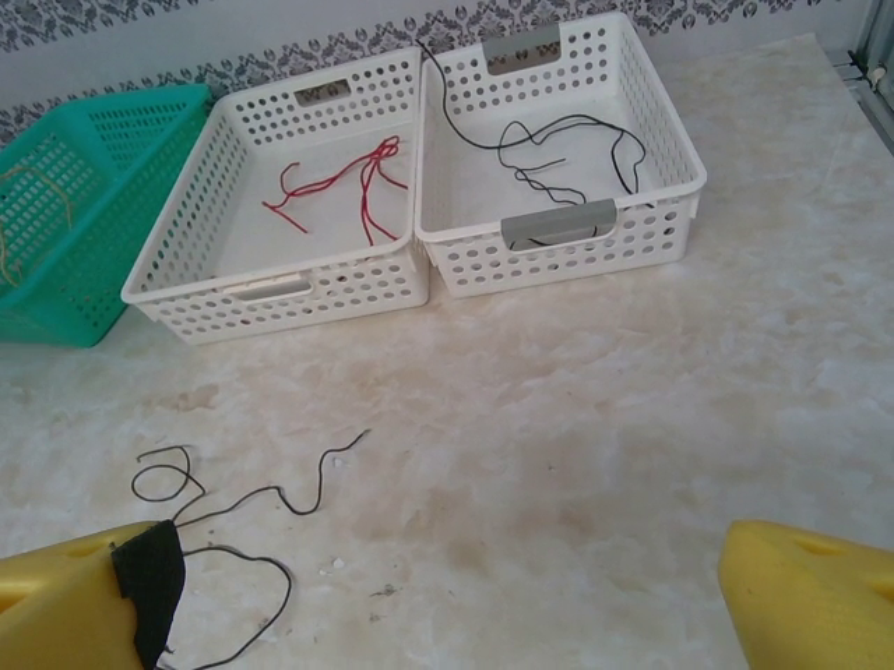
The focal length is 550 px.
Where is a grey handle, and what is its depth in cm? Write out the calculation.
Pixel: (566, 224)
Opposite edges: (503, 237), (617, 214)
Apparent span = sqrt((617 - 503)^2 + (237 - 214)^2) = 116 px
Actual span ≈ 8.0 cm
Distance = focal length * actual span / apparent span = 550 * 8.0 / 116 = 37.9 cm
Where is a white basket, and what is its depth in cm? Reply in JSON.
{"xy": [243, 289], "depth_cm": 43.4}
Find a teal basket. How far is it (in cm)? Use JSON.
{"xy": [91, 173], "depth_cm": 73.7}
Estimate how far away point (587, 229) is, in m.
0.390
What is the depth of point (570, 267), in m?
0.436
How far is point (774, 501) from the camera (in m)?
0.314
